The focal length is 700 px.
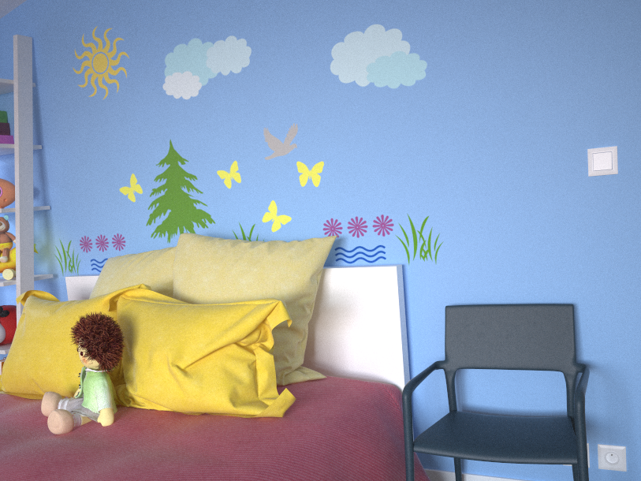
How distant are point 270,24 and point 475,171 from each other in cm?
92

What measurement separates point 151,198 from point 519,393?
162cm

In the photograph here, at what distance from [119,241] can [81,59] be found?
777 mm

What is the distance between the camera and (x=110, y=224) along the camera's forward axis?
9.80 feet

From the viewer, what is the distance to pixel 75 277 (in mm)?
2999

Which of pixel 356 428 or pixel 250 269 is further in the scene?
pixel 250 269

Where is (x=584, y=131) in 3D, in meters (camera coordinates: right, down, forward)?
(0.78, -0.32, 2.10)

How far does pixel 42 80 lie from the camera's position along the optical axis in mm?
3086

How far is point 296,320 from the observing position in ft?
7.46

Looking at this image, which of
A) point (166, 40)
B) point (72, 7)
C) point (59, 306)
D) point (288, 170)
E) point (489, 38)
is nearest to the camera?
point (489, 38)

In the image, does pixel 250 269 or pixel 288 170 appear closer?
pixel 250 269

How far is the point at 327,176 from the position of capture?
250cm

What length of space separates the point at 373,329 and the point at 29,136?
1750 mm

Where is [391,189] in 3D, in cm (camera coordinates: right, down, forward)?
(24, -17, 239)

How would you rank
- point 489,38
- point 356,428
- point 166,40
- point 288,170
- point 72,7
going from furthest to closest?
point 72,7 > point 166,40 > point 288,170 > point 489,38 > point 356,428

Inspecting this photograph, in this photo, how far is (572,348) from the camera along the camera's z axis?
2.09 m

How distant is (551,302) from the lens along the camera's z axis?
7.16ft

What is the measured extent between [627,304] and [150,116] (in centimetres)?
189

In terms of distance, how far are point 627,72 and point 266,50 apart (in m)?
1.20

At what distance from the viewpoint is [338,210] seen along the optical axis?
8.16ft

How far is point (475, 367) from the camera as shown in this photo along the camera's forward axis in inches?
87.0

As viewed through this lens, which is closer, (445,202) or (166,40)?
(445,202)

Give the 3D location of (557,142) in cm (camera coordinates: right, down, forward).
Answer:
(71, -29, 214)
